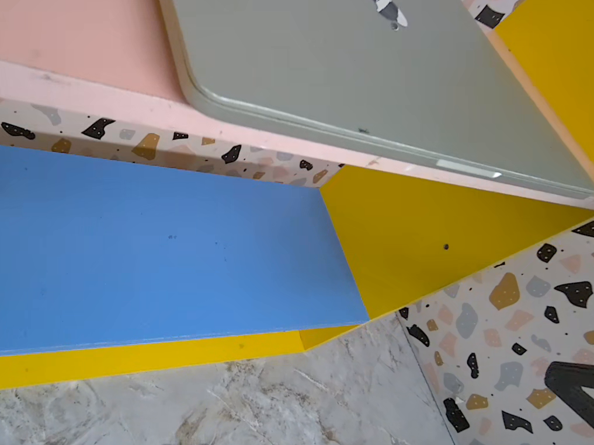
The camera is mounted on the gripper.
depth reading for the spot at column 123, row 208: 0.397 m
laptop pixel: column 334, row 34
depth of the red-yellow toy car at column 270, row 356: can't see any red-yellow toy car
